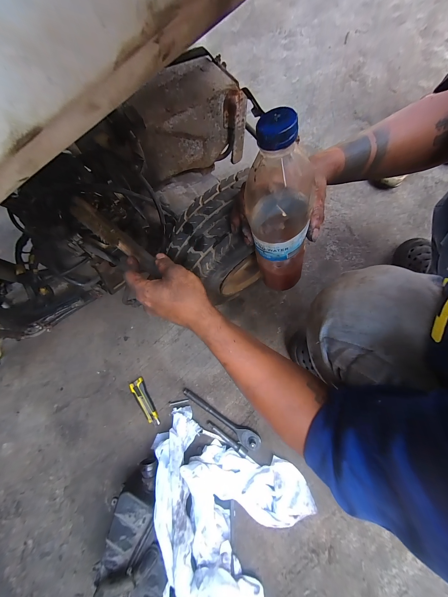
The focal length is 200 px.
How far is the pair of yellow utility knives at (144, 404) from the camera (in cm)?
59.2
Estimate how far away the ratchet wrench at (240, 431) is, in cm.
55.6
